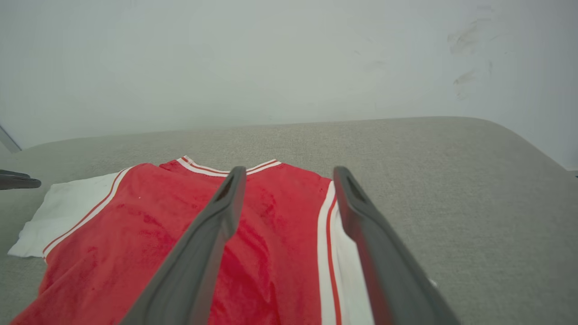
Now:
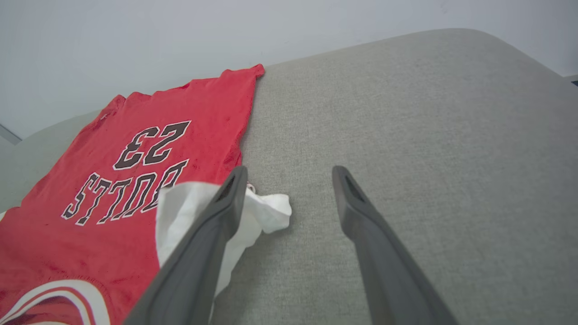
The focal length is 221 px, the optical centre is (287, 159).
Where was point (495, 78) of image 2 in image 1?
[526, 181]
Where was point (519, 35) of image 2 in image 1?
[529, 127]
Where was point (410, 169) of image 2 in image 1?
[455, 279]
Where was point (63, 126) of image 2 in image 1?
[70, 146]
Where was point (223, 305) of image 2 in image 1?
out of view
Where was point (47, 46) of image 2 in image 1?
[75, 65]
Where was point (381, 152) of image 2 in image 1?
[422, 252]
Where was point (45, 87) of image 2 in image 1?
[61, 102]
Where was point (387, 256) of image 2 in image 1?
on the gripper
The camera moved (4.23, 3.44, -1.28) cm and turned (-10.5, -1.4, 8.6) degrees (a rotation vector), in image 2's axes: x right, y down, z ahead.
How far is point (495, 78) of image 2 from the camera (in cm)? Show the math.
Same point in image 1: (526, 181)
Lens distortion: too large to triangulate
Depth ≈ 25.2 cm
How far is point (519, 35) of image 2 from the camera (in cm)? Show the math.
Same point in image 1: (529, 127)
Lens distortion: too large to triangulate
Depth ≈ 50.9 cm
